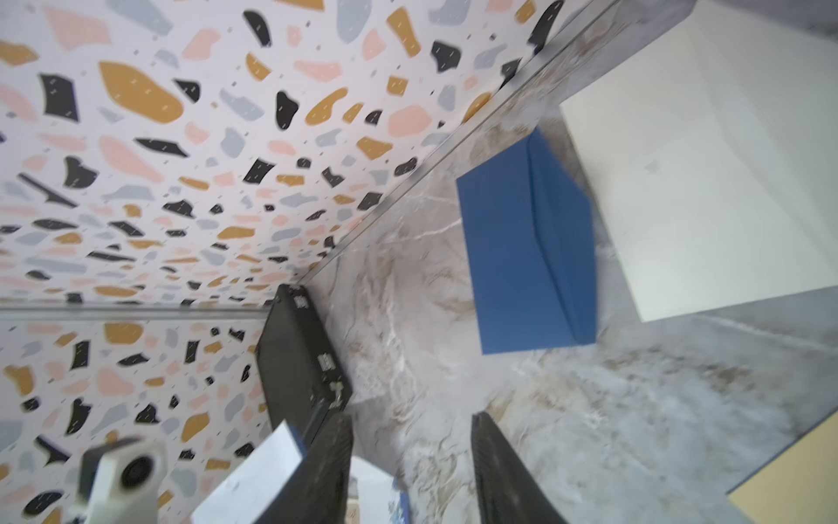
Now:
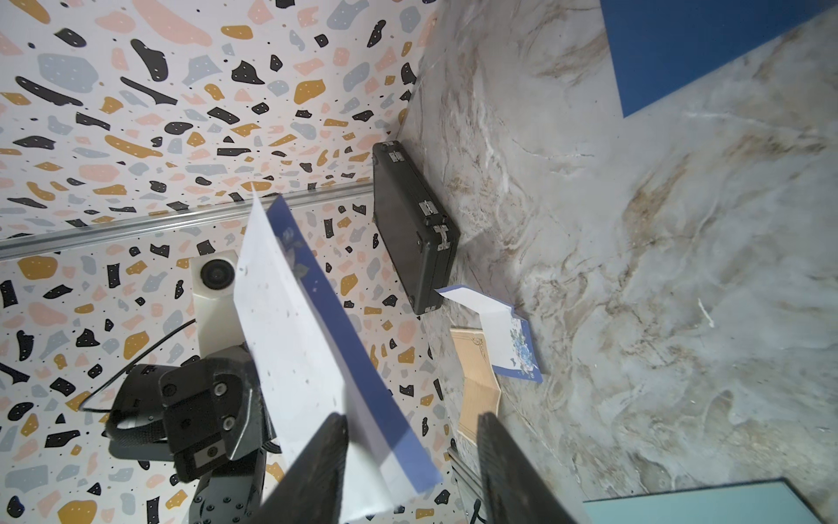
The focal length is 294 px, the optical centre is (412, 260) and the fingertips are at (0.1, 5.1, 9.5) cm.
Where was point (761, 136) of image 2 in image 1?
[542, 394]
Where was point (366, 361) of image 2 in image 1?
out of view
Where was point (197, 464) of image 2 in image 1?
out of view
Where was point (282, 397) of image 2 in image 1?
out of view
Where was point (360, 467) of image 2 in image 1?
out of view
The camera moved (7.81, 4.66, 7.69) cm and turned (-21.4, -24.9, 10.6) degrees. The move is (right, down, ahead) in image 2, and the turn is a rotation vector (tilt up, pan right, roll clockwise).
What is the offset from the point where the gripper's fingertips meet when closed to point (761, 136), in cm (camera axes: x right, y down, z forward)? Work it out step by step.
In image 1: (542, 394)
Lens distortion: small, but non-square pixels can throw off triangulation
Depth ~ 15.2 cm
Right of the camera ~ 18.1 cm
Down from the camera ~ -5.9 cm
Offset = (right, down, depth) - fingertips = (18.1, -5.9, 15.2) - (0.1, 5.1, 9.5) = (18.0, -11.0, 5.7) cm
Is that point where the fingertips would close? no
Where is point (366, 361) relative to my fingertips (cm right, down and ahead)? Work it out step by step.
In image 1: out of view, so can't triangulate
Depth ~ 9.7 cm
Right of the camera ~ -1.5 cm
Down from the camera ~ 3.1 cm
Offset = (right, down, depth) - fingertips = (-1.5, 3.1, 9.7) - (0.1, 5.1, 9.5) = (-1.6, -2.0, 0.2) cm
Is that point where the fingertips would close? maybe
